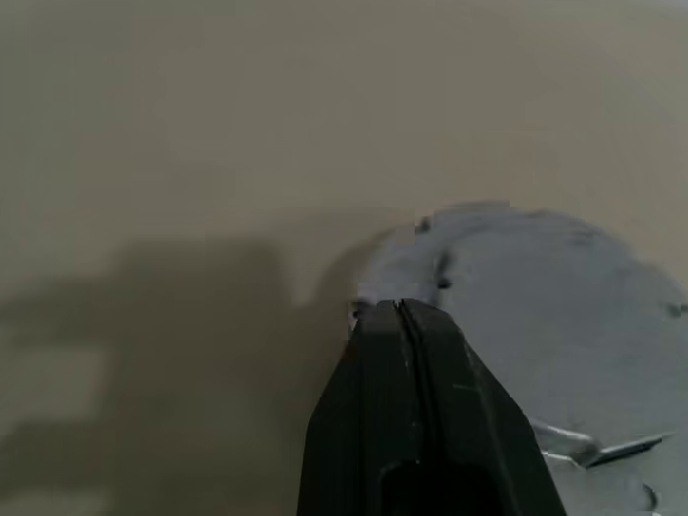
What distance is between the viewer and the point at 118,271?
0.450ft

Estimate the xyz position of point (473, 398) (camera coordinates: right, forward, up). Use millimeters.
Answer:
(18, 63, -19)

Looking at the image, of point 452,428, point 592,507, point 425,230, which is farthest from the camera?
point 425,230

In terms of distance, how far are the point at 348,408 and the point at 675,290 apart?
0.101 metres

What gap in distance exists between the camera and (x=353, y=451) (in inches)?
2.32

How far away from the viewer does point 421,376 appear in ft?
0.224

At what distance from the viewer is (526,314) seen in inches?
4.09

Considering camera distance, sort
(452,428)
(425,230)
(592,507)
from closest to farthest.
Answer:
(452,428), (592,507), (425,230)

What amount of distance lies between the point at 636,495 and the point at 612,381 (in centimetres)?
2.2

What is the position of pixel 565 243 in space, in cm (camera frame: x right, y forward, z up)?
(5.7, 11.9, 0.4)

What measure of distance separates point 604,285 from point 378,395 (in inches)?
3.02

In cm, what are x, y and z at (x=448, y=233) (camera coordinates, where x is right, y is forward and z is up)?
(2.7, 12.0, 0.6)

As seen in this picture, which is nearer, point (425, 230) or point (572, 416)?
point (572, 416)

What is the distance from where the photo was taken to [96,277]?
135 mm

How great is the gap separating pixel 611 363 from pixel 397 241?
57 millimetres

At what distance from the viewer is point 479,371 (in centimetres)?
7.0

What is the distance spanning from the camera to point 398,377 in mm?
68

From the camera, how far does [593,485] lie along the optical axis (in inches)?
3.52

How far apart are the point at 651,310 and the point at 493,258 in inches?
1.59

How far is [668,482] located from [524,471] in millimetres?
57

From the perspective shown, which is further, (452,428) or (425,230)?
(425,230)

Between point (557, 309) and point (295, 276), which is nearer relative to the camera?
point (557, 309)

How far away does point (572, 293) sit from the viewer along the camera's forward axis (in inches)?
4.29
